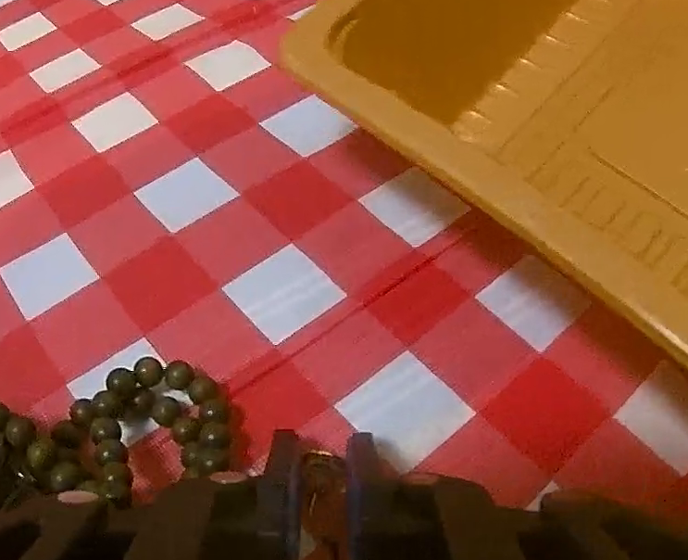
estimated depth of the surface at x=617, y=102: 24 cm
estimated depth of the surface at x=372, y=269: 21 cm
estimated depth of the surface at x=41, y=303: 21 cm
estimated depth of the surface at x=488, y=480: 17 cm
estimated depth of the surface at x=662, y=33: 25 cm
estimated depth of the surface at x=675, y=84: 24 cm
